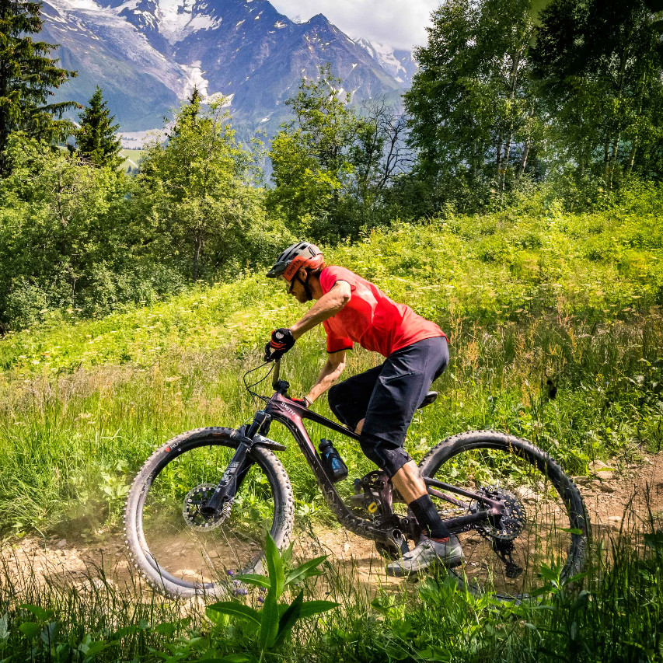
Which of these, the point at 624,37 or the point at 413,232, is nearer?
the point at 624,37

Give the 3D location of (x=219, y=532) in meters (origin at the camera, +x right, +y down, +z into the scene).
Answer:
(-0.86, 1.54, 3.69)

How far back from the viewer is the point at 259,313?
10.8 meters

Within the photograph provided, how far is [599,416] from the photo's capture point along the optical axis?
16.6 ft

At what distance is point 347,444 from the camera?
4.54 meters

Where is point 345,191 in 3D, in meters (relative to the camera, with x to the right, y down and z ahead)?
(1.04, -10.37, 35.62)

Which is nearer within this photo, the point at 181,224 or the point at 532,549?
the point at 532,549

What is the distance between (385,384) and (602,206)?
19342 millimetres

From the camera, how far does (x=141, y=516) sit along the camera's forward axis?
332 cm

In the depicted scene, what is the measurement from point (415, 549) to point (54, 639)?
2.03 meters

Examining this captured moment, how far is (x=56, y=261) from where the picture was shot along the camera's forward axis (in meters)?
28.0

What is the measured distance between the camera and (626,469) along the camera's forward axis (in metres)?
4.50

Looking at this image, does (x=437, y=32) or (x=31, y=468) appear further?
(x=437, y=32)

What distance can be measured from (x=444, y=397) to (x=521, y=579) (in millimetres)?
2197

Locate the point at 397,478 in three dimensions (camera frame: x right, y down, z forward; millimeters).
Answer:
(436, 970, 3172)

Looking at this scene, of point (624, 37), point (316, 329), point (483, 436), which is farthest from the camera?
point (316, 329)

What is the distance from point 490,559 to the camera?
3.39 m

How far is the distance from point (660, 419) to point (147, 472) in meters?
4.66

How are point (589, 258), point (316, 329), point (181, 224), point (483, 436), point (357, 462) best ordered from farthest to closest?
point (181, 224), point (589, 258), point (316, 329), point (357, 462), point (483, 436)

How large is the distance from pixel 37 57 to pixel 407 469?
120 ft

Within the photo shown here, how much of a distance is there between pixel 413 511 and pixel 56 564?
102 inches

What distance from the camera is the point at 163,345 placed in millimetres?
10656

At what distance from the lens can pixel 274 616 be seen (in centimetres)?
140
